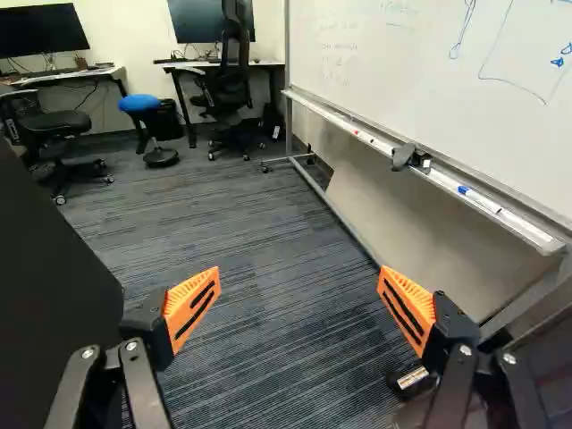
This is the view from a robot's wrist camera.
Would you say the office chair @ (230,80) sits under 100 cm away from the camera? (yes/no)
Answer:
No.
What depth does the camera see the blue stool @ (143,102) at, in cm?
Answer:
About 172.6 cm.
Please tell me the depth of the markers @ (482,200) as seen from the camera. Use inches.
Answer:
22.7 in, roughly.
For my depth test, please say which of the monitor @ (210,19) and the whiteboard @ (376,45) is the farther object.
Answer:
I think the monitor.
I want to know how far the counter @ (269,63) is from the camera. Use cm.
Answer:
229.1 cm or so.
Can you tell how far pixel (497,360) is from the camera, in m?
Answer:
Depth: 0.100 m.
